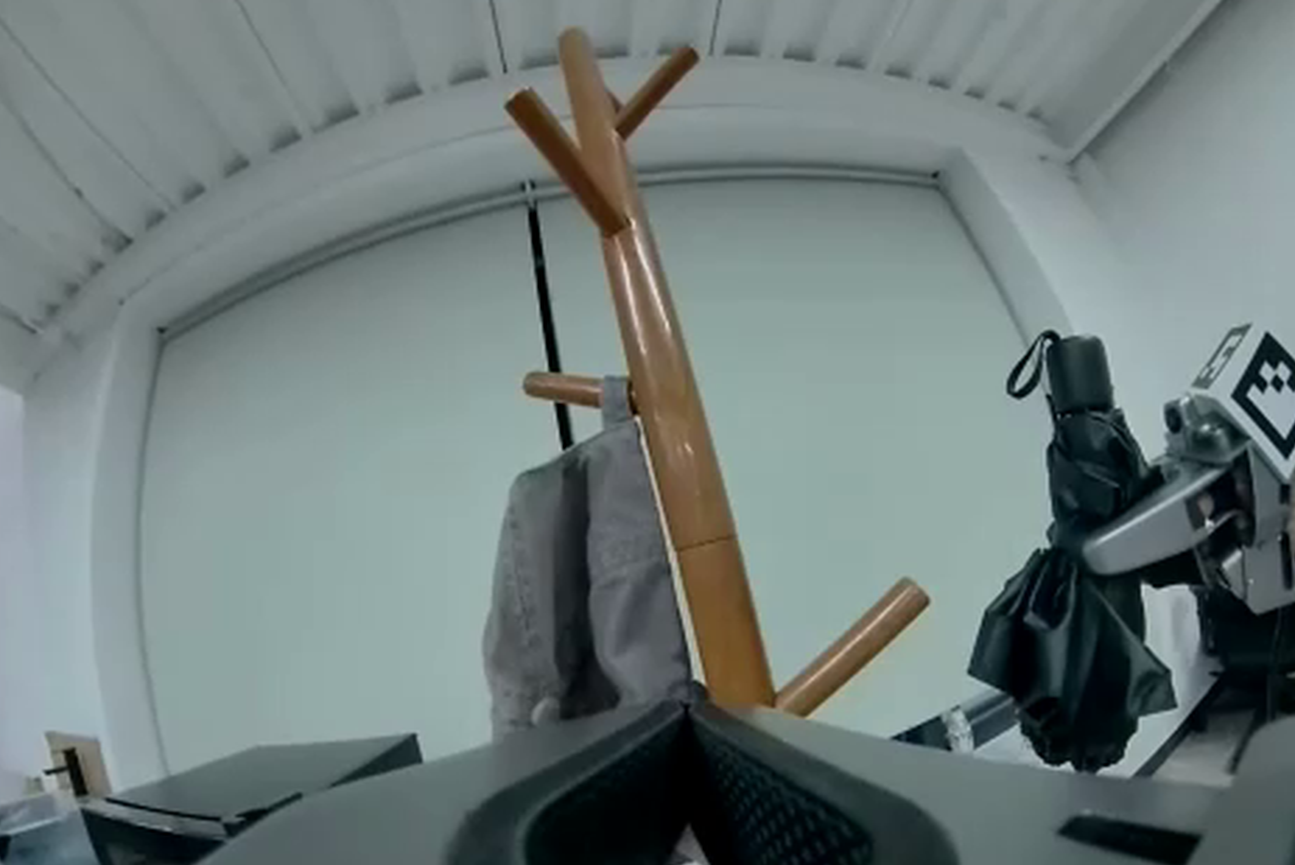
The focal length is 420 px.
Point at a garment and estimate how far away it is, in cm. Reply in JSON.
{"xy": [585, 617], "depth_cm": 19.4}
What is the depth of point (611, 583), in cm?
19.1
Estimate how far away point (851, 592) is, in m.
1.05
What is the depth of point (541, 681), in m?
0.18
